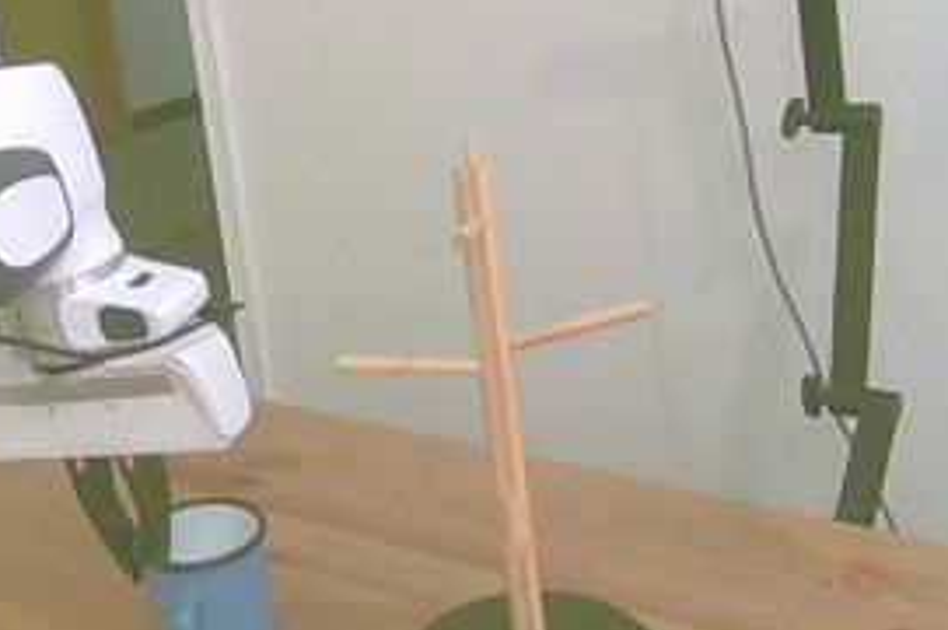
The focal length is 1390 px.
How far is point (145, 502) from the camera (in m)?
0.880
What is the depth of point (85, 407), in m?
0.865
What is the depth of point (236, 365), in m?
0.847
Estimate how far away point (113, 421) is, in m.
0.860
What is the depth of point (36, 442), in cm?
88.9
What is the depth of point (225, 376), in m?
0.834
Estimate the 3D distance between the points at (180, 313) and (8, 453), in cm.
17.5
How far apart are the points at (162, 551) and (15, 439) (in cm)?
11.9
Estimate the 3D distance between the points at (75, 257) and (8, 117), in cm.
9.3
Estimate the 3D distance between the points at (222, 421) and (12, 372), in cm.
14.7
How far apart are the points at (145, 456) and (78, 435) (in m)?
0.045
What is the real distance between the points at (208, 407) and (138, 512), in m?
0.108
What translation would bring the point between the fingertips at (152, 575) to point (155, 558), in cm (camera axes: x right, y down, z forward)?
0.4, -1.7, -2.1
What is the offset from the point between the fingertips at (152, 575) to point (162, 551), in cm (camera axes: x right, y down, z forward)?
0.9, -2.0, -1.7
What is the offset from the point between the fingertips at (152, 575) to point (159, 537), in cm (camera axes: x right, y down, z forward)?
0.7, -3.1, -2.3
